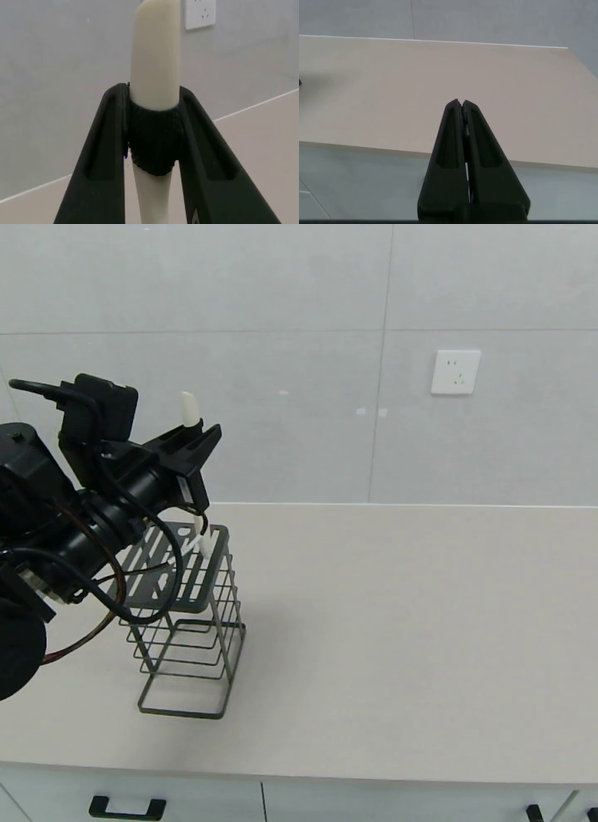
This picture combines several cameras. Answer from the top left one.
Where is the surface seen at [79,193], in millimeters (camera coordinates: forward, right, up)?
(67, -17, -19)

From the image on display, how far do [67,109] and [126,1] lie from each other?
203 mm

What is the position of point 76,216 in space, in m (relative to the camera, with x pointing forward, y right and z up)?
(0.062, -0.016, -0.023)

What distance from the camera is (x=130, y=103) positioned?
3.71 inches

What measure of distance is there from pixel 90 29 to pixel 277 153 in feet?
1.384

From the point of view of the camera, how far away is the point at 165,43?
85 mm

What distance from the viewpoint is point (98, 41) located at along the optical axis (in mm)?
464

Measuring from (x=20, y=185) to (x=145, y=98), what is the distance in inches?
19.44

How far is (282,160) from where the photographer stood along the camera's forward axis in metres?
0.563

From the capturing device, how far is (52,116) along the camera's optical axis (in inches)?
18.74

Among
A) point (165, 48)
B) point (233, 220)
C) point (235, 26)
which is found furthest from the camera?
point (235, 26)

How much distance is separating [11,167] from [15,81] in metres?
0.157

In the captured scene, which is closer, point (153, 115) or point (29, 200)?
point (153, 115)

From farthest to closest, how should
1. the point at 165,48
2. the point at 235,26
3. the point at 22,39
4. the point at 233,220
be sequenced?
the point at 235,26 > the point at 22,39 > the point at 165,48 > the point at 233,220

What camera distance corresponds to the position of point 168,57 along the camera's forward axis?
3.40 inches

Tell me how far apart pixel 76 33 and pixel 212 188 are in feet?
1.365

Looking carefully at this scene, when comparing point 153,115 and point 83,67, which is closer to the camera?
point 153,115

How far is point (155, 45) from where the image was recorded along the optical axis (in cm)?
8.5

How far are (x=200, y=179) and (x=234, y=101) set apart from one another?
64.3 centimetres

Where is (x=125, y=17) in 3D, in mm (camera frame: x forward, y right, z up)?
(471, -41, 154)

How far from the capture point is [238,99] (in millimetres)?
687

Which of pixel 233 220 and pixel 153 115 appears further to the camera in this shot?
pixel 153 115

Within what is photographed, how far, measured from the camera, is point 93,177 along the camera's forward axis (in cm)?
7.3
